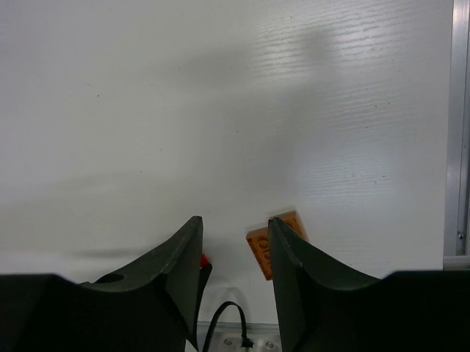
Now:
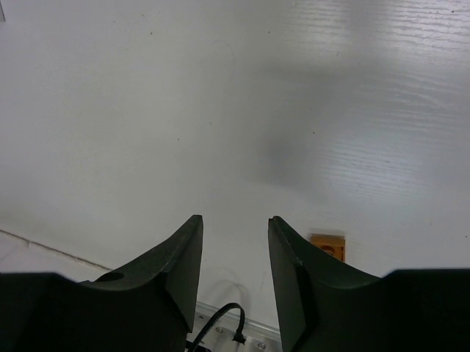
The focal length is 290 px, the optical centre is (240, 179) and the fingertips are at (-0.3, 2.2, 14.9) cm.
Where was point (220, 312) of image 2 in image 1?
[219, 311]
